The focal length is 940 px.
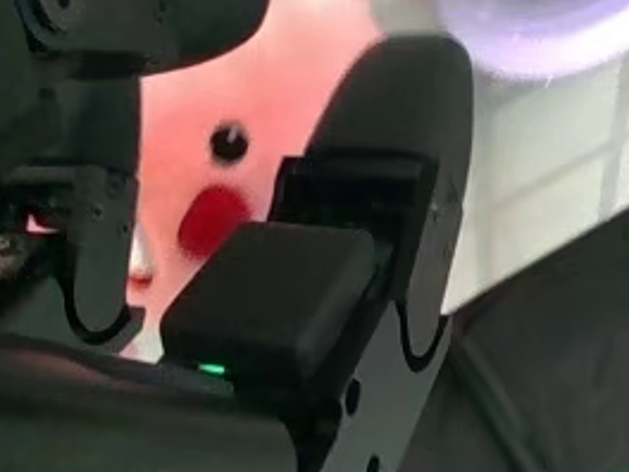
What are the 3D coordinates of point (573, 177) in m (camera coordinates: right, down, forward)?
(0.142, -0.032, 0.516)

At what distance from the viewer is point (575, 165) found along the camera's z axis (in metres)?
0.508

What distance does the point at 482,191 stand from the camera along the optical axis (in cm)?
48.0

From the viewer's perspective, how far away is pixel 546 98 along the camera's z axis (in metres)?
0.445

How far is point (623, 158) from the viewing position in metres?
0.526

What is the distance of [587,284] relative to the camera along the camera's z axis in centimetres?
87.9

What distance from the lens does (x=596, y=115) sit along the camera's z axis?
47.9cm

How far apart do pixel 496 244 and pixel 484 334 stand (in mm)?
337

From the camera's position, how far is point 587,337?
84.5 cm

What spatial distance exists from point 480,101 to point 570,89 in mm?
55

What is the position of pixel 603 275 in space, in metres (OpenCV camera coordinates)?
(0.273, 0.037, 0.886)

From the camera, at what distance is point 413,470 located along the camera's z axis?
778 mm
